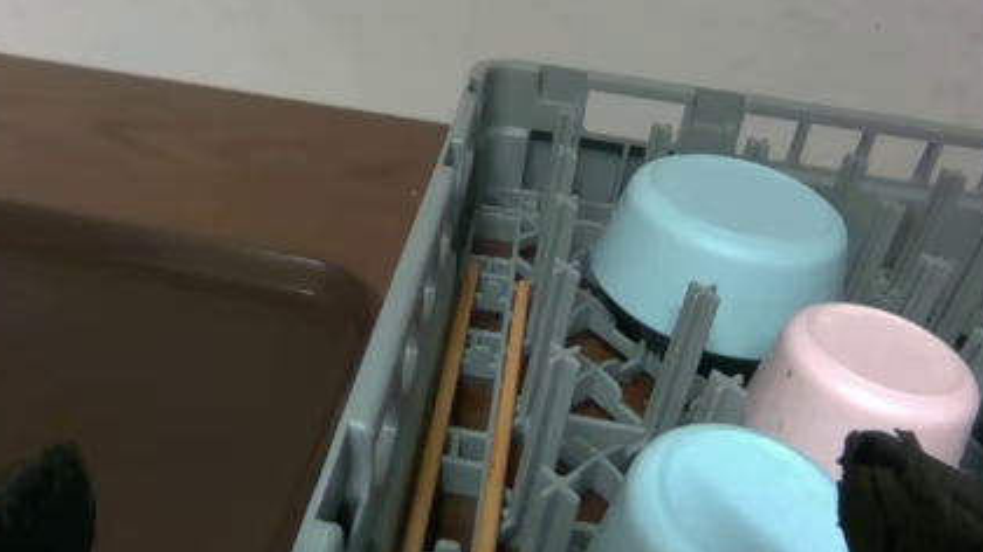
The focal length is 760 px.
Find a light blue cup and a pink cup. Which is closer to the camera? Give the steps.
Light blue cup: pixel (724, 225), depth ≈ 32.1 cm
Pink cup: pixel (860, 373), depth ≈ 22.4 cm
Comparison: 22.4 < 32.1
Answer: pink cup
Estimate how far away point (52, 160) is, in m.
0.511
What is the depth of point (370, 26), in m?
0.598
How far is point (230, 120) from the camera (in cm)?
59.1
